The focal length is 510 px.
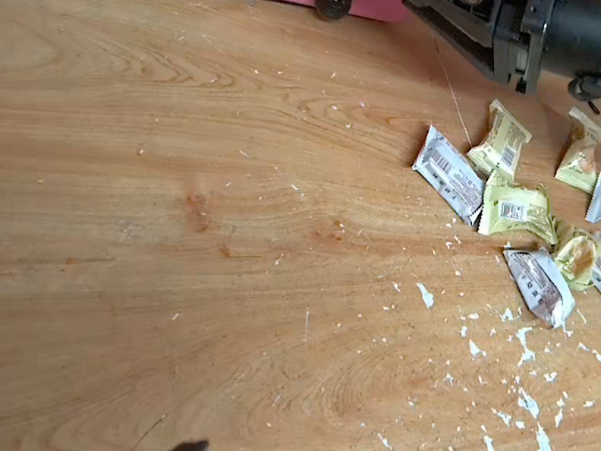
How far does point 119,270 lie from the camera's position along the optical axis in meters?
0.321

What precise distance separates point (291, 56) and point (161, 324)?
214mm

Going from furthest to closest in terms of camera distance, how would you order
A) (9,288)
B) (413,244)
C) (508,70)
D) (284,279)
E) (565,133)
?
(565,133)
(413,244)
(284,279)
(9,288)
(508,70)

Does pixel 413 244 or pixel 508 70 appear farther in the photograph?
pixel 413 244

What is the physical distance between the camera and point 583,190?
48.3 cm

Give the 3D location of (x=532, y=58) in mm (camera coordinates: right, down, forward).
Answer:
(127, -87, 255)

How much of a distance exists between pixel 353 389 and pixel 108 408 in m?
0.127

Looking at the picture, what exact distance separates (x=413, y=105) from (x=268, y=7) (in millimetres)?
141

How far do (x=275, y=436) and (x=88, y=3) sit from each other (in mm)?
283

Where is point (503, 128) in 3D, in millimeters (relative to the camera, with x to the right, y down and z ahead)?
(191, -86, 450)

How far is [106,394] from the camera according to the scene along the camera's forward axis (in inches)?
11.66

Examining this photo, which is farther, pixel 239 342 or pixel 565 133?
pixel 565 133

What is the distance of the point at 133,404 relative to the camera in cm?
29.7

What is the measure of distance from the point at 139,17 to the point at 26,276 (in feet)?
0.582

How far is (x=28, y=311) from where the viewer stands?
301 millimetres

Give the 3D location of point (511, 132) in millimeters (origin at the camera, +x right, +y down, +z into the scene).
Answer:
(201, -83, 454)

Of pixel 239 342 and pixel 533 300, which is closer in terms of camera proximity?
pixel 239 342

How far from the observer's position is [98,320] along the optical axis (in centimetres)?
30.8

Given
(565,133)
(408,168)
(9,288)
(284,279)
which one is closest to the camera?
(9,288)

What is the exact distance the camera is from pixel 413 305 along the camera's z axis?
366mm

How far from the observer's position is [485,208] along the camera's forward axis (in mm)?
408

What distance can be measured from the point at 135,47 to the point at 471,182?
260mm

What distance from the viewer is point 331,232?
1.209 ft
